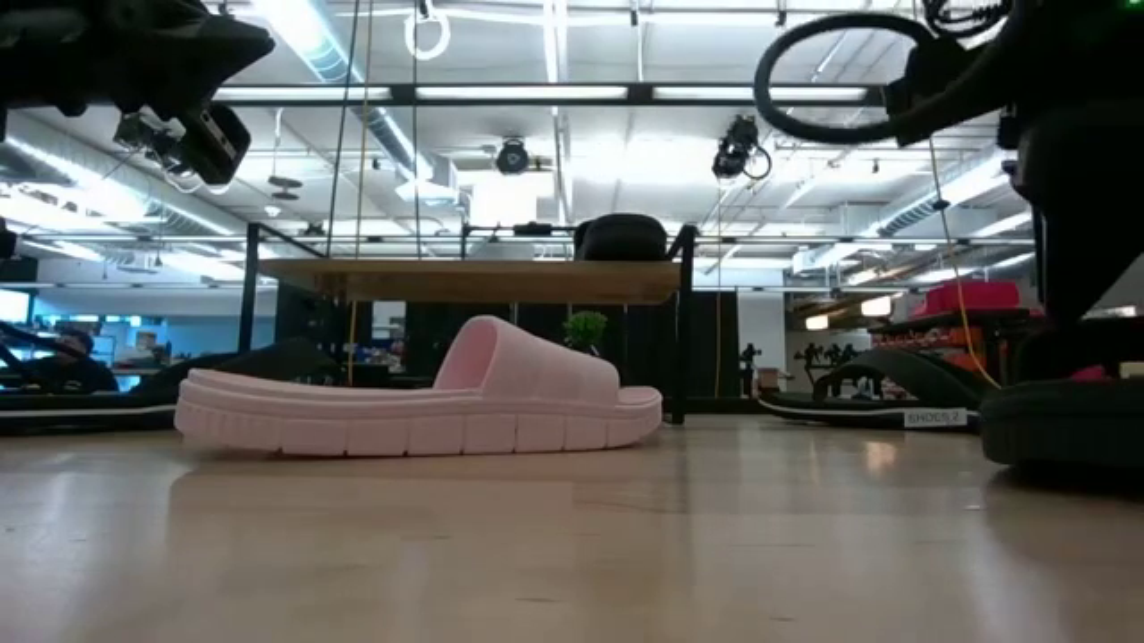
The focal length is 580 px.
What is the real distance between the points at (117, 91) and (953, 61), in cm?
46.0
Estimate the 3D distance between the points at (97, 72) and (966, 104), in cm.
46.9
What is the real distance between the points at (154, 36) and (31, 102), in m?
0.123
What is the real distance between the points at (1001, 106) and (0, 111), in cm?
59.2
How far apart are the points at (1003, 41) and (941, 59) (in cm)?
3.0
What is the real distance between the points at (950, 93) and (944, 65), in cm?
1.2
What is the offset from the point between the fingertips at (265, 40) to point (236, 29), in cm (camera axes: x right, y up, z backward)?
-1.3, 0.3, 0.7
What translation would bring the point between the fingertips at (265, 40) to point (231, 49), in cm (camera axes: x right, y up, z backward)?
-1.7, -0.9, 0.7
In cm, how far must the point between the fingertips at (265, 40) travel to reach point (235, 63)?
2.4
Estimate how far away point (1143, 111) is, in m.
0.185
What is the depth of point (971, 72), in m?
0.240
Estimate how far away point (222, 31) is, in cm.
35.0
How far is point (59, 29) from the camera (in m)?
0.346
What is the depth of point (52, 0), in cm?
36.9
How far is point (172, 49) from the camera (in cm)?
34.4
